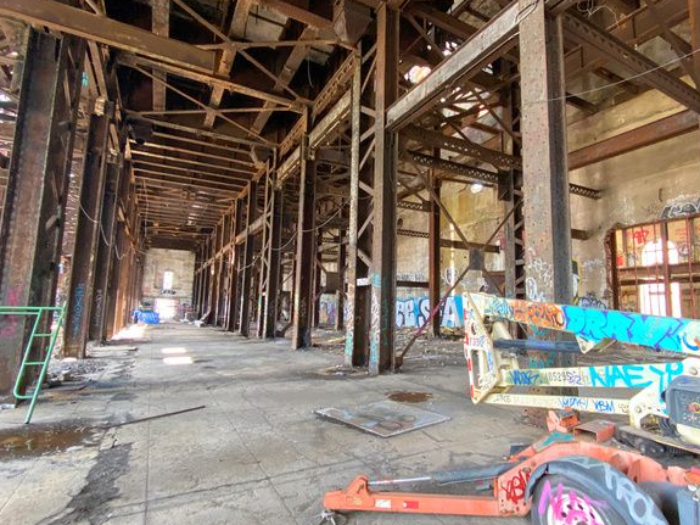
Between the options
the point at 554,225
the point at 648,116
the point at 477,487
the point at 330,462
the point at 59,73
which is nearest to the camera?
the point at 477,487

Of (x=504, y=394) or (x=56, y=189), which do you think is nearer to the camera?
(x=504, y=394)

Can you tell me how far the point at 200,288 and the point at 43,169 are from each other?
31.0 meters

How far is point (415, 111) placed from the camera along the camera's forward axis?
7.03 meters

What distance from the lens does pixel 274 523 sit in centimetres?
246

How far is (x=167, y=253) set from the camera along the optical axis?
41.9m

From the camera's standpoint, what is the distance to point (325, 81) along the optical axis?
11.9 metres

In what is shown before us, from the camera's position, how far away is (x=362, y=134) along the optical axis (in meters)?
8.74

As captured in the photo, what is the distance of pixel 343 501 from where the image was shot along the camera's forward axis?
247cm

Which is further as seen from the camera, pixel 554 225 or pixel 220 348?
pixel 220 348

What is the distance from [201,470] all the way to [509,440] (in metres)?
2.70

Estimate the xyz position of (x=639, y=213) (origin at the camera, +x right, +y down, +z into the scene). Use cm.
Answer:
(934, -157, 1153)

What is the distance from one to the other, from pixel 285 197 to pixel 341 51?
25.2 feet

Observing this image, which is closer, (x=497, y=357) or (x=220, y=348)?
(x=497, y=357)

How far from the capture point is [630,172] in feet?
39.2

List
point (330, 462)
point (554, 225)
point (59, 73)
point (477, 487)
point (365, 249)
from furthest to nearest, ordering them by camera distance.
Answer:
point (365, 249)
point (59, 73)
point (554, 225)
point (330, 462)
point (477, 487)

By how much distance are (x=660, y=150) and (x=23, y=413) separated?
51.1 ft

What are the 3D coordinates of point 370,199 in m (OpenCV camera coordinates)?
(0.51, -1.37, 8.54)

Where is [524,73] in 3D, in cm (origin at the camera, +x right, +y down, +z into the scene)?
(212, -228, 452)

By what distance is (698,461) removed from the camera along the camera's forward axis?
185 cm

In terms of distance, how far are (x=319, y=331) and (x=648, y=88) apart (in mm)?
15916

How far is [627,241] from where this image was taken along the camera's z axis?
39.4ft

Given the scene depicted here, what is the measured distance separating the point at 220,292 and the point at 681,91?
24.5m
